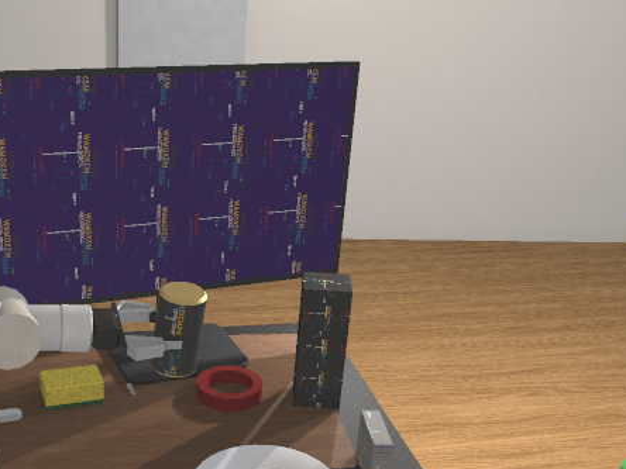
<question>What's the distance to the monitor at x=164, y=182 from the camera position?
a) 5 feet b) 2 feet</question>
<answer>a) 5 feet</answer>
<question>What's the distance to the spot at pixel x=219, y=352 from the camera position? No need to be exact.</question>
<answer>5 feet</answer>
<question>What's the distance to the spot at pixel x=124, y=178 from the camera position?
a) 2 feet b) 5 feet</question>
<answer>b) 5 feet</answer>
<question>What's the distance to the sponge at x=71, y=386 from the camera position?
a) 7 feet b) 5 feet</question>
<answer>b) 5 feet</answer>
